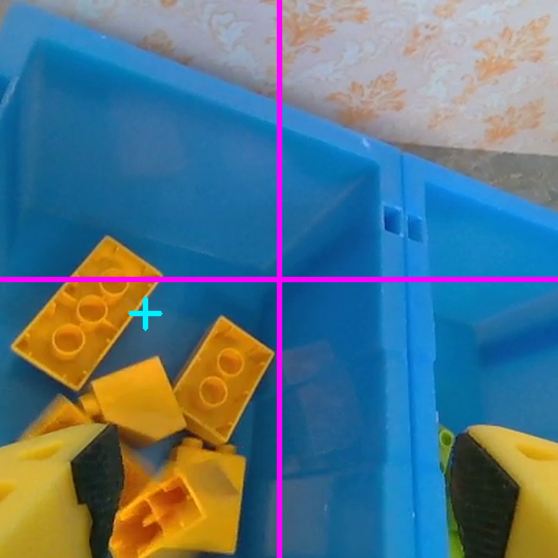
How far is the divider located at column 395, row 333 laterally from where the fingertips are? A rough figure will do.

The lateral shift required before the jaws line up with the divider located at column 395, row 333 is 37mm right.

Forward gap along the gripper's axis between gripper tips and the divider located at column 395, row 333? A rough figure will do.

Along the tool axis, the divider located at column 395, row 333 sits beyond the tool tip by 86mm.

